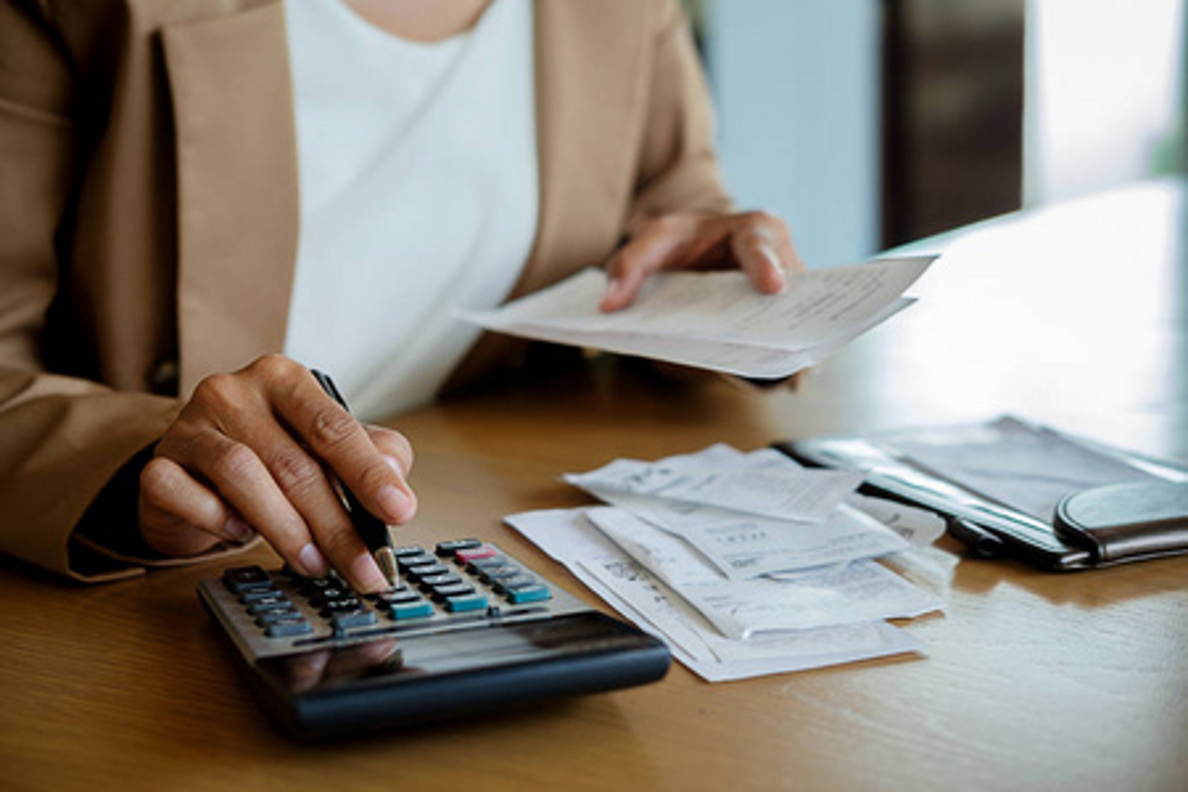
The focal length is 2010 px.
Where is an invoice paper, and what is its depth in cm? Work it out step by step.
Location: (719, 315)
Edges: (460, 315), (909, 304)
Size in the image = √((909 - 460)² + (315 - 304)²) = 449 px
True size ≈ 23.1 cm
Depth = focal length × true size / size in the image = 2010 × 23.1 / 449 = 103.4 cm
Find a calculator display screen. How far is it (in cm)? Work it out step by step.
Location: (444, 653)
Edges: (265, 674), (634, 634)
Size in the image = √((634 - 265)² + (674 - 634)²) = 371 px
True size ≈ 12.9 cm
Depth = focal length × true size / size in the image = 2010 × 12.9 / 371 = 69.9 cm
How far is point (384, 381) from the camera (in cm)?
129.7
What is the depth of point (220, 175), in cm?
107.8
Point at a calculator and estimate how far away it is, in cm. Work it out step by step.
Location: (421, 640)
Edges: (220, 629), (663, 645)
Size in the image = √((663 - 220)² + (645 - 629)²) = 443 px
True size ≈ 15.6 cm
Depth = focal length × true size / size in the image = 2010 × 15.6 / 443 = 70.8 cm
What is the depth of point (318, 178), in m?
1.20
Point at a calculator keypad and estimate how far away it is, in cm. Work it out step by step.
Location: (397, 605)
Edges: (241, 605), (545, 582)
Size in the image = √((545 - 241)² + (605 - 582)²) = 305 px
True size ≈ 11.6 cm
Depth = focal length × true size / size in the image = 2010 × 11.6 / 305 = 76.4 cm
